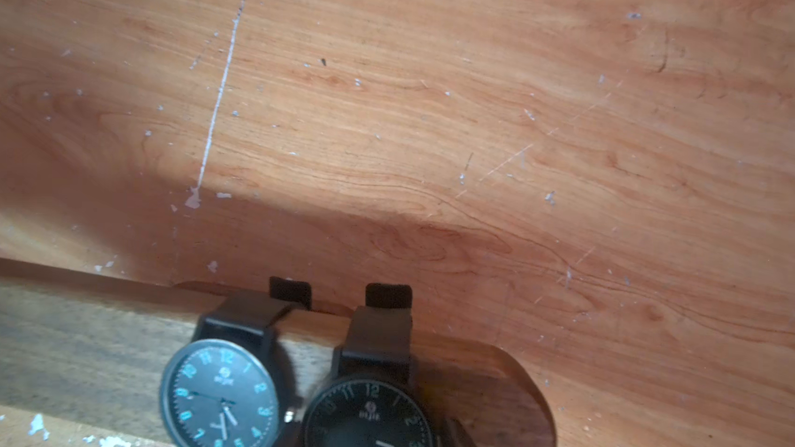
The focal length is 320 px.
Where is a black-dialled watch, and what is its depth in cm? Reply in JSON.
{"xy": [368, 429], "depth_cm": 9.2}
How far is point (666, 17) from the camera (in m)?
0.216
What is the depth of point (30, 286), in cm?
12.8
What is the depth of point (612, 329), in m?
0.183
